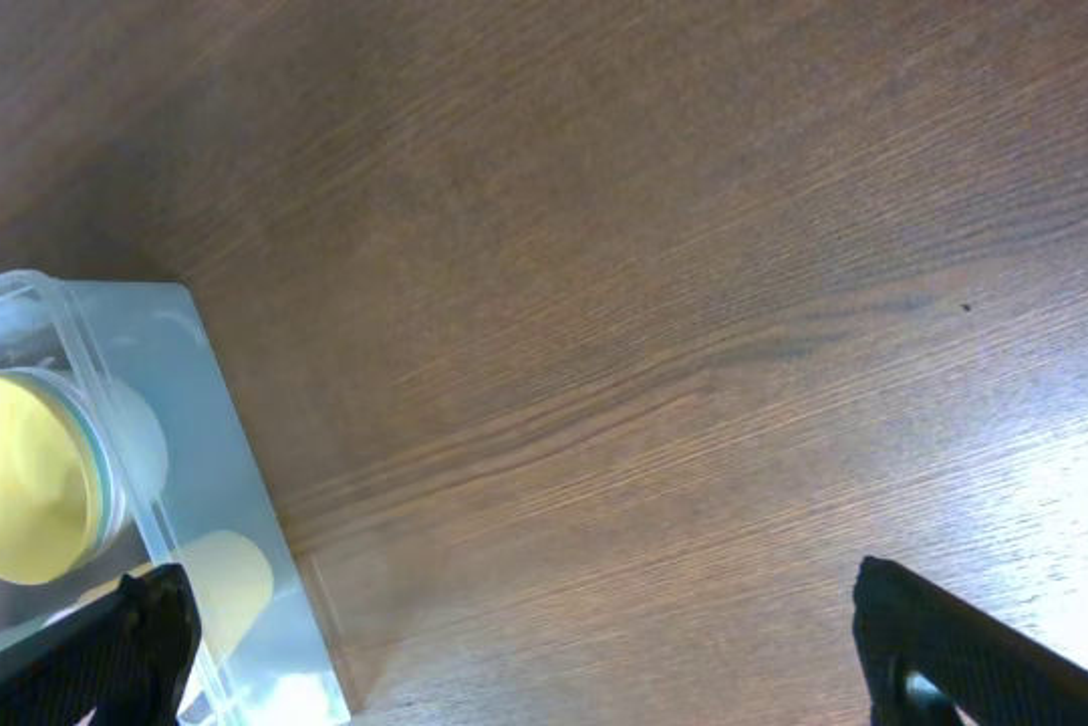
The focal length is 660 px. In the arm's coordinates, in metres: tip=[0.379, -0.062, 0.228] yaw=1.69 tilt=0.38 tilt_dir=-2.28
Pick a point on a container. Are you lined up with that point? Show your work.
Container: at (105, 339)
Spot straight below the gripper: (640, 362)
Gap right in the picture ≈ -0.244 m
Gap up in the picture ≈ 0.012 m
Picture right, in the arm's axes = (cos(yaw), sin(yaw)) = (cos(1.69), sin(1.69)) = (-0.119, 0.993)
Picture up, in the arm's axes = (-sin(yaw), cos(yaw)) = (-0.993, -0.119)
Move = gap right × picture right + gap up × picture up = -0.244 × (-0.119, 0.993) + 0.012 × (-0.993, -0.119) = (0.017, -0.244) m
Goal = tip + move = (0.379, -0.062) + (0.017, -0.244) = (0.396, -0.306) m
Length of the move = √(0.017² + (-0.244)²) = 0.245 m
Lined up (within 0.02 m)? 0.245 ≥ 0.02, so no
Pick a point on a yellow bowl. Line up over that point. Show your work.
Yellow bowl: at (7, 460)
Spot straight below the gripper: (640, 362)
Gap right in the picture ≈ -0.336 m
Gap up in the picture ≈ -0.059 m
Picture right, in the arm's axes = (cos(yaw), sin(yaw)) = (cos(1.69), sin(1.69)) = (-0.119, 0.993)
Picture up, in the arm's axes = (-sin(yaw), cos(yaw)) = (-0.993, -0.119)
Move = gap right × picture right + gap up × picture up = -0.336 × (-0.119, 0.993) + (-0.059) × (-0.993, -0.119) = (0.099, -0.327) m
Goal = tip + move = (0.379, -0.062) + (0.099, -0.327) = (0.478, -0.389) m
Length of the move = √(0.099² + (-0.327)²) = 0.342 m
Lined up before the move (within 0.02 m)? 0.342 ≥ 0.02, so no
